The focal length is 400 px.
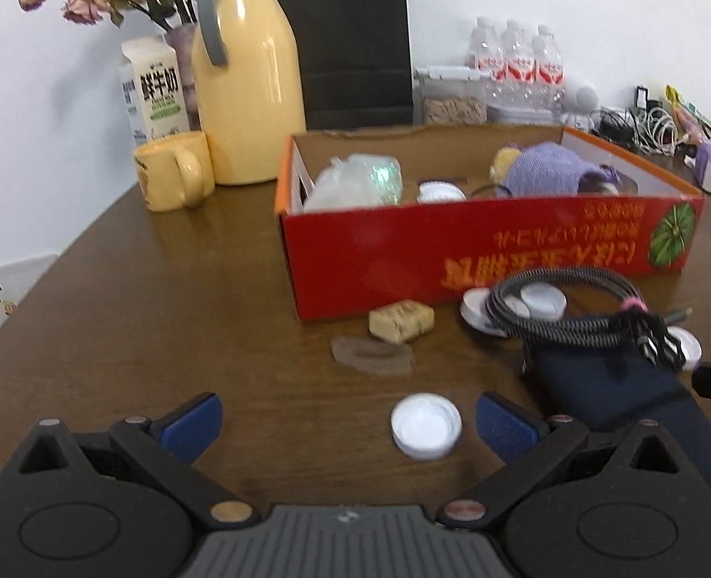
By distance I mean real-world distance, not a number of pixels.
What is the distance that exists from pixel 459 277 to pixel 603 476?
17.5 centimetres

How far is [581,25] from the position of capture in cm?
58.7

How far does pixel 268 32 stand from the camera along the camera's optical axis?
0.399 meters

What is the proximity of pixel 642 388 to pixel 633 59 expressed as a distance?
89.1cm

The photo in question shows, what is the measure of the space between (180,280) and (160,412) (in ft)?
0.458

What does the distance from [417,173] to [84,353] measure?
0.367m

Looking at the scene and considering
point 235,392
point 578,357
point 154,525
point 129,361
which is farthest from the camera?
point 129,361

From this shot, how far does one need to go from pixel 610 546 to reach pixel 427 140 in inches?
16.38

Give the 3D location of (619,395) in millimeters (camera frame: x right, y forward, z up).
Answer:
(112, 137, -44)

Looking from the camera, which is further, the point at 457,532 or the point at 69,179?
the point at 69,179

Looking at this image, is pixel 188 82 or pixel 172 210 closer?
pixel 172 210

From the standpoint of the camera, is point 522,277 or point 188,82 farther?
point 188,82

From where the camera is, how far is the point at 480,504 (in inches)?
2.40

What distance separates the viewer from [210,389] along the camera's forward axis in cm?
19.9

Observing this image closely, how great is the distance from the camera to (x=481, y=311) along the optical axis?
213 millimetres

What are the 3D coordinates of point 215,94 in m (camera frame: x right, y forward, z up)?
(-0.167, 0.419, 0.235)

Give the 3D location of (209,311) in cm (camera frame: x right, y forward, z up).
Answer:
(-9.9, 25.9, -1.5)

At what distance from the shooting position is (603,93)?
2.192 feet

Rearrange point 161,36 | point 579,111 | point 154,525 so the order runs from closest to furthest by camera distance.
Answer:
point 154,525
point 161,36
point 579,111

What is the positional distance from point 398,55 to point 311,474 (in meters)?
0.580

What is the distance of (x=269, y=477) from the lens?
154 mm

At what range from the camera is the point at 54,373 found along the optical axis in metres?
0.210

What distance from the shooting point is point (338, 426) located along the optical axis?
0.176 m
